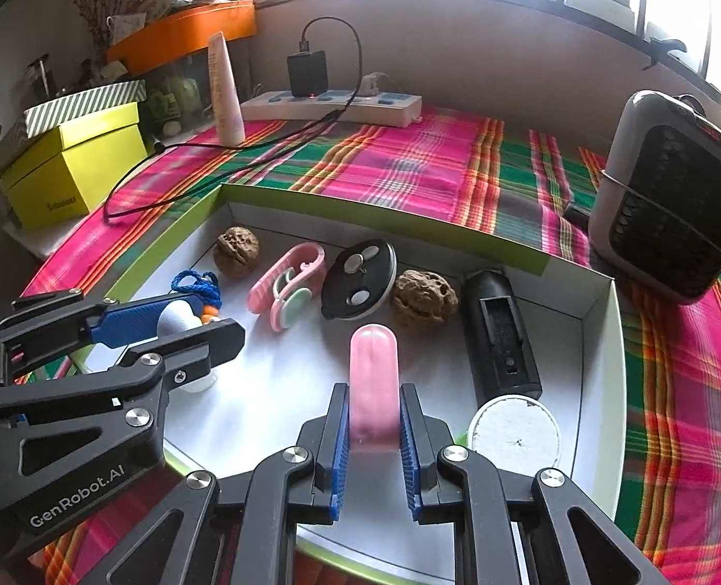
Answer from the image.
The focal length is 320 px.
1. Compute the depth of the spot at pixel (365, 191) in camera coordinates.
9.3 inches
2. I'd like to know the distance between the spot at pixel (284, 54) and the spot at pixel (365, 191).
17.6 inches
3. How much distance separates the camera from the spot at pixel (286, 313)?
5.8 inches
4. What's the distance between the spot at pixel (412, 263) and the spot at pixel (571, 290)?
3.5 inches
5. Need the farther of the spot at pixel (384, 268) and the spot at pixel (284, 54) from the camera.
The spot at pixel (284, 54)
6. Am I right that the spot at pixel (412, 263) is closer to the camera than the spot at pixel (571, 290), or not?
No
7. dist the spot at pixel (286, 313) to the spot at pixel (384, 268)?
2.0 inches
